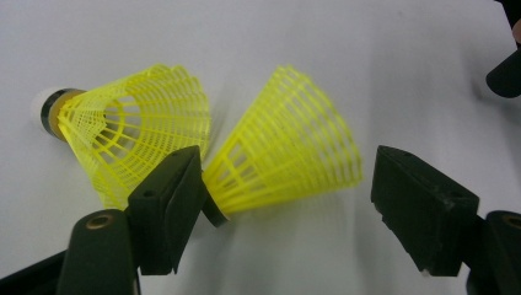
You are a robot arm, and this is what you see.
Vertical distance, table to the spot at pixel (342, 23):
0 cm
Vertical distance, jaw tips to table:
3 cm
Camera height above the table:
13 cm
